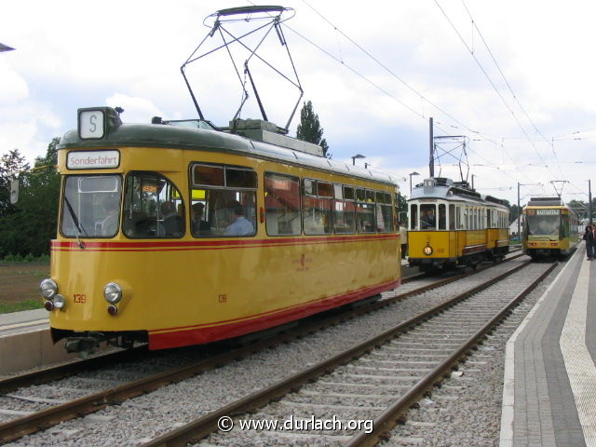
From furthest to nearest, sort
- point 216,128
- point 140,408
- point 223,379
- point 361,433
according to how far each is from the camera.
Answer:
point 216,128 → point 223,379 → point 140,408 → point 361,433

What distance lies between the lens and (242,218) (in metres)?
8.98

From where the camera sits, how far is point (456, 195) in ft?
82.5

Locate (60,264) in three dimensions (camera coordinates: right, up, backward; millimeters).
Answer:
(-2781, -474, -7965)

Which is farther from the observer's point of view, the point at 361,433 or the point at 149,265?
the point at 149,265

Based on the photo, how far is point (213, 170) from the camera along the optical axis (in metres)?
8.55

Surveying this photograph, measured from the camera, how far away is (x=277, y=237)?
979 cm

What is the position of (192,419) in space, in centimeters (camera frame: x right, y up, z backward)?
(-99, -183, -635)

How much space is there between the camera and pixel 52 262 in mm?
8133

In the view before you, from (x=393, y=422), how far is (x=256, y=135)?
5208 mm

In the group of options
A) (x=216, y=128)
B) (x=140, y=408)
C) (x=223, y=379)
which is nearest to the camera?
(x=140, y=408)

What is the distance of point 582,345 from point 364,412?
14.0 ft

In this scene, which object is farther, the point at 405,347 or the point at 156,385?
the point at 405,347

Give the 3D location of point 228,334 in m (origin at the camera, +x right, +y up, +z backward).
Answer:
(-0.88, -1.42, -8.68)

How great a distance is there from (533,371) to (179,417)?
3883mm

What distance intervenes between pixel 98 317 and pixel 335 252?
5.26 metres

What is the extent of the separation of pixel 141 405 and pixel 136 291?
1375 millimetres

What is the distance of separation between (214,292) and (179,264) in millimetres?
665

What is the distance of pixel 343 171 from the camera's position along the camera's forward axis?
1248cm

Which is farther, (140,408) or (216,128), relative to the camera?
(216,128)

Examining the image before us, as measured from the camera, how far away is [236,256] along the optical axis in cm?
879

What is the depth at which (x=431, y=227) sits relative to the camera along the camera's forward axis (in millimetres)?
23797

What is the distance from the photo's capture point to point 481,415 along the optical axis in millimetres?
6434
